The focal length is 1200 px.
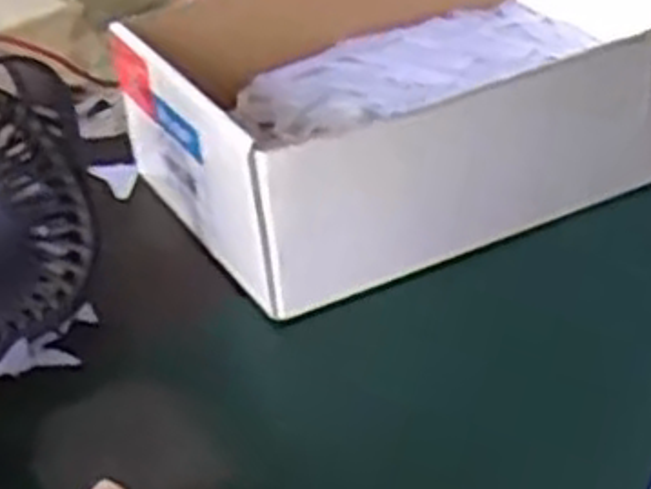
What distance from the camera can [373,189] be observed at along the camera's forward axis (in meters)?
0.482

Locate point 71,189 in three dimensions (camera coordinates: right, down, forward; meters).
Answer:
(-0.104, -0.022, 0.493)

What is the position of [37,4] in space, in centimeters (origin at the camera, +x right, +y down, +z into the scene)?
(-16.1, -13.4, 67.2)

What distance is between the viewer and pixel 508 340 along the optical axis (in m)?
0.475

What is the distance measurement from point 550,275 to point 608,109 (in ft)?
0.249

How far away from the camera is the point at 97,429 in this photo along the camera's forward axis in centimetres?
45.0

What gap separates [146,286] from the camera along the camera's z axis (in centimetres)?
53.9

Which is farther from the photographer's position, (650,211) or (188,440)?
(650,211)

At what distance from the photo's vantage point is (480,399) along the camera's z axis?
44.8 cm

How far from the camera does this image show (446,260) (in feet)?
1.701

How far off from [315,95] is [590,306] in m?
0.177

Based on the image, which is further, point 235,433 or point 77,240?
point 77,240

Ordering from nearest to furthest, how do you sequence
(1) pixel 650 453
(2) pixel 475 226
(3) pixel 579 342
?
(1) pixel 650 453 < (3) pixel 579 342 < (2) pixel 475 226

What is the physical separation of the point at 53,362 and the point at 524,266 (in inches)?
7.91

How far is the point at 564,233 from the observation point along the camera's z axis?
1.748 feet

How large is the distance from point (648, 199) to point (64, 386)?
0.271 m

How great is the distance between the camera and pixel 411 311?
19.35 inches

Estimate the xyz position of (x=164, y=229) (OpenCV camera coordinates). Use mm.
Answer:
(-77, -7, 576)

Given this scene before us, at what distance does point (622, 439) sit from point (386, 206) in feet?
0.432

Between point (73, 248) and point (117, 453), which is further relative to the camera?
point (73, 248)

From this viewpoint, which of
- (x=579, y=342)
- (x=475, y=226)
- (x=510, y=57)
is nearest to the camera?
(x=579, y=342)

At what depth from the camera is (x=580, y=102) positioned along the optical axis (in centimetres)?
50.9

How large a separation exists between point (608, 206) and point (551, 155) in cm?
4.3
